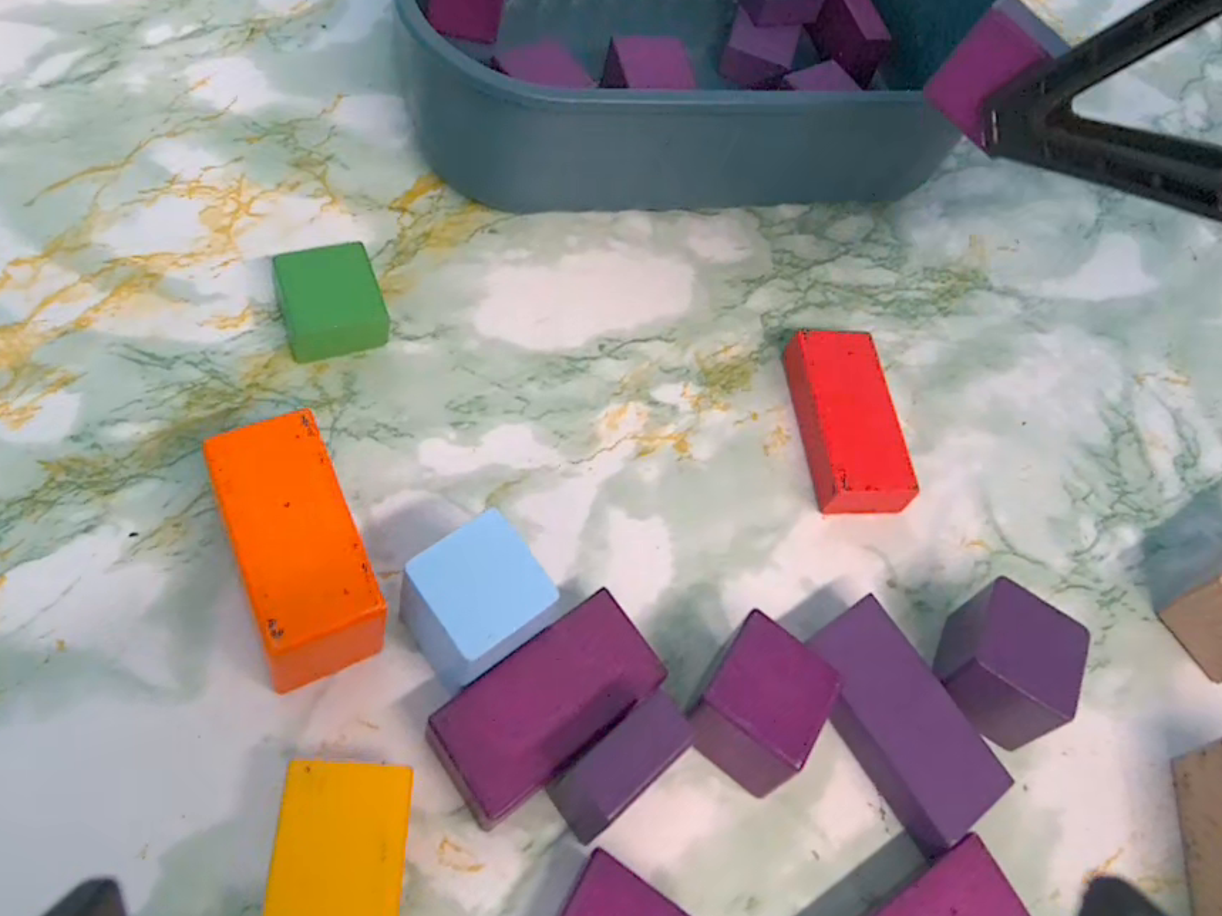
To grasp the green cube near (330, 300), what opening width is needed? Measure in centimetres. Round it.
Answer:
3 centimetres.
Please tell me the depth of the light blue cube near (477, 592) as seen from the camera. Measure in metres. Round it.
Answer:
0.24 metres.
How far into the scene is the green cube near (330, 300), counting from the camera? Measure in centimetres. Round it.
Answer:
30 centimetres.
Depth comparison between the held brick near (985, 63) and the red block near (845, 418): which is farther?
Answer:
The red block.
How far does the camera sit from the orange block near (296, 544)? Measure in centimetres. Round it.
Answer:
24 centimetres.
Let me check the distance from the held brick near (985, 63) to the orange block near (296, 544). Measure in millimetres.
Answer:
219 millimetres.
